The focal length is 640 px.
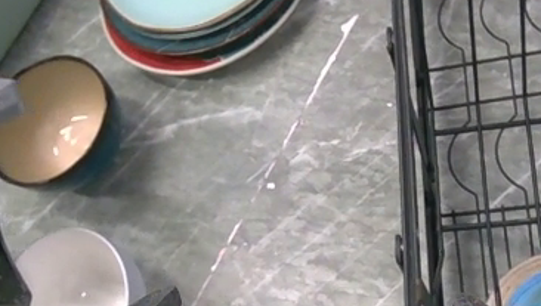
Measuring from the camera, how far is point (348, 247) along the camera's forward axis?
1.662ft

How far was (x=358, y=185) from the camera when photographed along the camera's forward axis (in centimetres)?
52.5

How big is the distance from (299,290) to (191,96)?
21.8cm

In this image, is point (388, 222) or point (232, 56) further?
point (232, 56)

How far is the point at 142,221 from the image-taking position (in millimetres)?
582

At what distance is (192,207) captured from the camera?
570 millimetres

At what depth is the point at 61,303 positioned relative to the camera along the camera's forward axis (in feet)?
1.722

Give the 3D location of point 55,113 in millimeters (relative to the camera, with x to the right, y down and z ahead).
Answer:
(-193, -34, 612)

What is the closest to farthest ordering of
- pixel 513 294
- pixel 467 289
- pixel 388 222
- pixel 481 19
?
pixel 513 294
pixel 467 289
pixel 388 222
pixel 481 19

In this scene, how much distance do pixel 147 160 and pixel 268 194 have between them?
12.8 centimetres

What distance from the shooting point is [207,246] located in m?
0.550

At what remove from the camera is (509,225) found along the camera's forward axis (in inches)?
17.00

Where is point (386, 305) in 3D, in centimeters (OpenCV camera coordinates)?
(8.9, 11.7, 47.7)

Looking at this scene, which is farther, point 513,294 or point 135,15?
point 135,15

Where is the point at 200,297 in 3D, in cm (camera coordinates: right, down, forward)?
(-5.8, 12.1, 53.3)

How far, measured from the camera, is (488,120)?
0.506 meters

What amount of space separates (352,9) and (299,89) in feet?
0.296

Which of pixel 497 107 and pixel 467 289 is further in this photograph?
pixel 497 107

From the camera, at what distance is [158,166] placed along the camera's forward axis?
0.600m

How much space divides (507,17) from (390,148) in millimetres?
148

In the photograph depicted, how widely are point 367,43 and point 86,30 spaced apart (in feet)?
0.985

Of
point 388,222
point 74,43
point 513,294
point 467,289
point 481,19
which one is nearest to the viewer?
point 513,294

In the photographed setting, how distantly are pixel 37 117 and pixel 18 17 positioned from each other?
153mm
